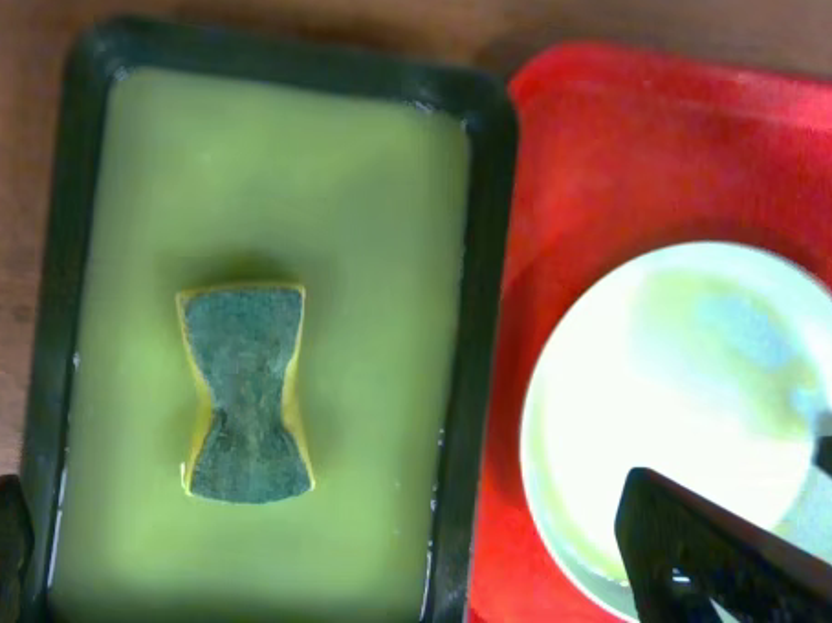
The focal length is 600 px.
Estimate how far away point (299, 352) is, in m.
0.278
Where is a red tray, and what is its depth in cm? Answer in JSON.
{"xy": [680, 149], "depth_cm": 30.4}
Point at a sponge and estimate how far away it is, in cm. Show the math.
Pixel: (248, 466)
Edge pixels: (242, 286), (249, 502)
Size in pixels = √((249 - 242)² + (502 - 286)²) = 216 px
Real size ≈ 9.2 cm
Depth = focal length × real size / size in pixels = 600 × 9.2 / 216 = 25.6 cm
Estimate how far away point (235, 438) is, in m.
0.254
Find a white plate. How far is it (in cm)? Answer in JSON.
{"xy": [704, 367], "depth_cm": 30.2}
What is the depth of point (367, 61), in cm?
25.2
